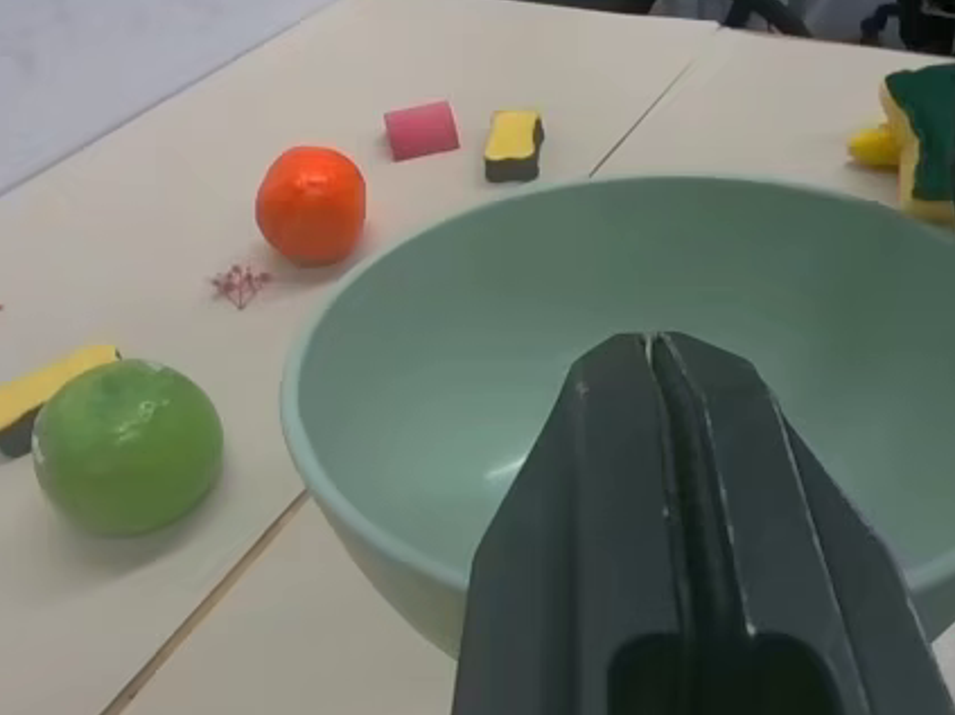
If someone blew on the round green fruit located at (127, 443) from the side facing away from the middle of the photo, which way would it drift in the image, left or right?
right
If this photo were flipped top to bottom, would the round green fruit located at (127, 443) appear to the right or left of the orange fruit located at (312, 204)?
left
Would the orange fruit located at (312, 204) need a longer hook than the round green fruit located at (127, 443) to pull it in to the camera?
yes
If a photographer sorted just the small pink block located at (418, 127) and the round green fruit located at (127, 443) into near and far layers, would the small pink block located at (418, 127) go in the foreground or the background?
the background
Suppose you tipped the photo onto its side so its top edge faced right. Which of the round green fruit located at (127, 443) or the small pink block located at (418, 127) would sit nearer the right edge?
the small pink block
When a scanner sweeps this picture from top to bottom, does it reach the small pink block located at (418, 127) earlier than the round green fruit located at (127, 443)?
yes
